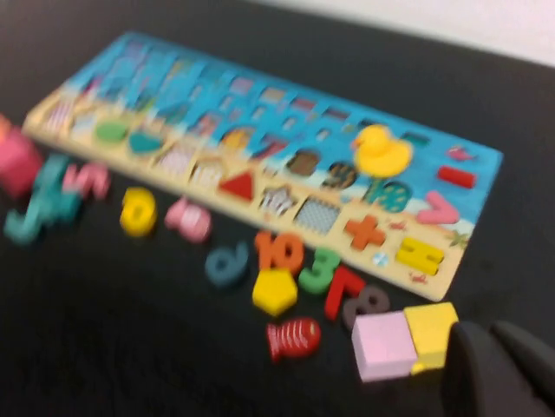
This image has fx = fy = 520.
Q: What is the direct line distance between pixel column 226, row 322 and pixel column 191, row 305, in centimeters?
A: 3.3
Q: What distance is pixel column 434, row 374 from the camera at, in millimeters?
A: 389
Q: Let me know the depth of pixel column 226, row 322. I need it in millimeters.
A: 414
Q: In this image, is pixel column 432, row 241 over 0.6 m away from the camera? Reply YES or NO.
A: NO
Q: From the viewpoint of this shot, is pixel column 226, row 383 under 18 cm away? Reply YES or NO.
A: NO
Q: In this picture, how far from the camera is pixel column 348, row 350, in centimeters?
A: 39.9
